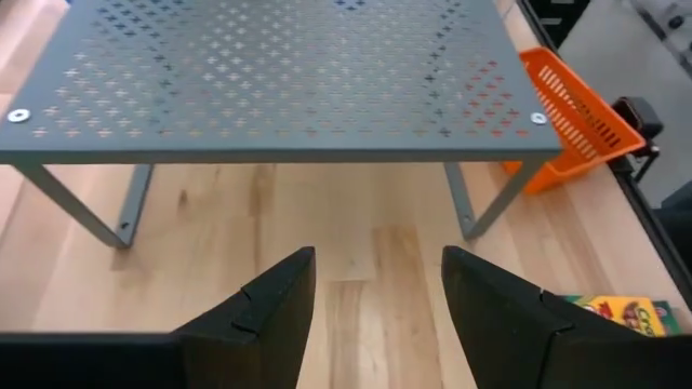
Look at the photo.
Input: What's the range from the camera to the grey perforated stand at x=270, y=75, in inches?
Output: 8.6 in.
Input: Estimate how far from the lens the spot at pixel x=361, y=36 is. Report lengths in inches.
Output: It's about 9.8 in away.
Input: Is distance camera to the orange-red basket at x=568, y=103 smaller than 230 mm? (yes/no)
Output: no
